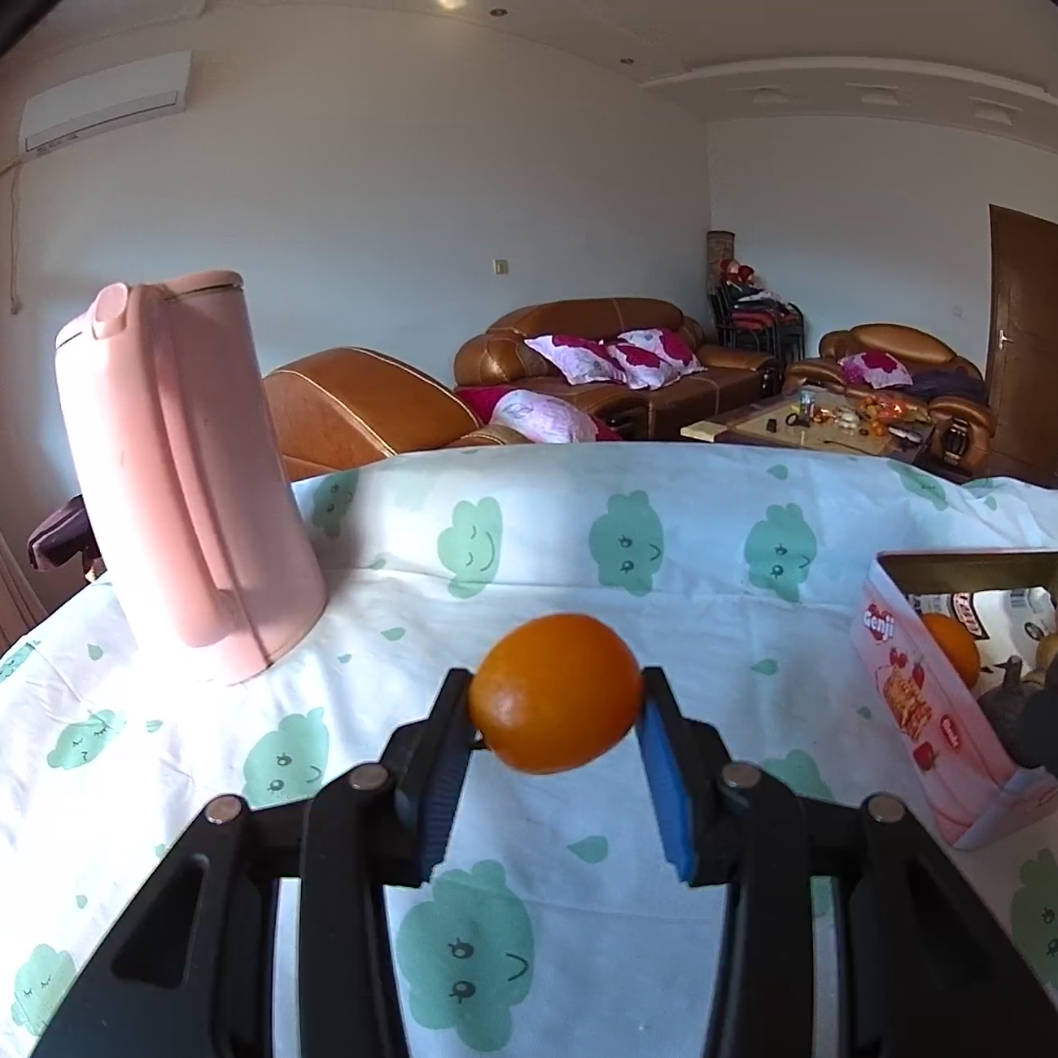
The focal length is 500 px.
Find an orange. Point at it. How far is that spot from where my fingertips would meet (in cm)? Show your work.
Where the fingertips would meet: pixel (553, 686), depth: about 13.1 cm
Orange: pixel (557, 692), depth: about 9.7 cm
Forward = object depth - fingertip depth = 9.7 - 13.1 = -3.4 cm
Right of the fingertips: about 0.1 cm
Down from the fingertips: about -0.8 cm
Distance = sqrt(forward^2 + right^2 + down^2) = sqrt((-3.4)^2 + 0.1^2 + (-0.8)^2) = 3.5 cm
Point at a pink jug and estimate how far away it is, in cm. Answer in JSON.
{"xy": [182, 332], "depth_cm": 16.6}
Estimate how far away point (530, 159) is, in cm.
233.7
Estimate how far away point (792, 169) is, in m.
3.002
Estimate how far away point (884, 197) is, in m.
2.605
